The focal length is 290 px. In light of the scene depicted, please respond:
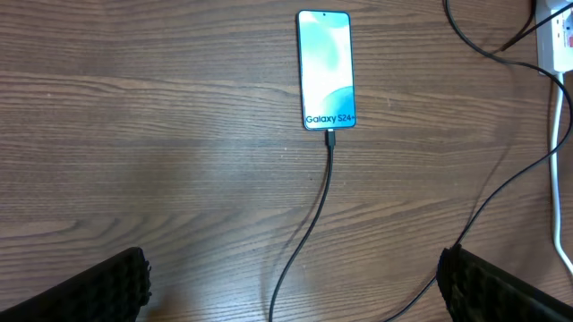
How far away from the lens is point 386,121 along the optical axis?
0.426 meters

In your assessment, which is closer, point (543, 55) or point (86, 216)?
point (86, 216)

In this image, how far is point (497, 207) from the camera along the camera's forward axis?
0.488 metres

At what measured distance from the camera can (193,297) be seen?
362 mm

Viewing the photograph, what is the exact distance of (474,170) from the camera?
472 mm

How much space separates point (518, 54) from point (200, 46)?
1.707ft

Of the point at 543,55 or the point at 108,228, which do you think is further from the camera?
the point at 543,55

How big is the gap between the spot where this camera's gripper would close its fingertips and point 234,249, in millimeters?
297

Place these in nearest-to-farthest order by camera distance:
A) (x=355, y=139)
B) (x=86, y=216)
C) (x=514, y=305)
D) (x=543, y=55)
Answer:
(x=514, y=305) < (x=86, y=216) < (x=355, y=139) < (x=543, y=55)

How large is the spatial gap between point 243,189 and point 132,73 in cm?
18.8

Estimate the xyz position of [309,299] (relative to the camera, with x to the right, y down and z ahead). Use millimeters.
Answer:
(31, 191, 403)

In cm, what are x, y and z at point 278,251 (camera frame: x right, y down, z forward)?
(-1.1, 12.0, 38.9)

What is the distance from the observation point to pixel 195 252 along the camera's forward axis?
14.20 inches

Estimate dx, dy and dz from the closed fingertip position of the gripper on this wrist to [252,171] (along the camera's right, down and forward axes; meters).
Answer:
(-0.043, -0.021, 0.281)

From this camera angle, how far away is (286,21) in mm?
382

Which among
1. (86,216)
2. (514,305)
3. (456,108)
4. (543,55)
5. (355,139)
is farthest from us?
(543,55)

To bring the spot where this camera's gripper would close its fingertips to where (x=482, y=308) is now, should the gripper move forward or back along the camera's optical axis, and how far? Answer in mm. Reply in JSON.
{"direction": "back", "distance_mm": 19}

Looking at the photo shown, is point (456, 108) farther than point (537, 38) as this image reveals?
No

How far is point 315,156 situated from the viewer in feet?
1.306

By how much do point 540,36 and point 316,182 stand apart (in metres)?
0.471

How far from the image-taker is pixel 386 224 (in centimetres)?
43.1

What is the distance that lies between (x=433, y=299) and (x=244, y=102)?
41.9 cm

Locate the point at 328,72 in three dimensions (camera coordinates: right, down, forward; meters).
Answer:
(0.055, -0.120, 0.391)

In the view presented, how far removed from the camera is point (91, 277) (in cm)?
7.0

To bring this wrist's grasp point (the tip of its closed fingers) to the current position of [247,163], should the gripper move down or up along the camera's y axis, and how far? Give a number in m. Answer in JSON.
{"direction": "up", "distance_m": 0.032}

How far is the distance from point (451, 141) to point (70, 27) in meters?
0.532

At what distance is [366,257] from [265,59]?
1.022ft
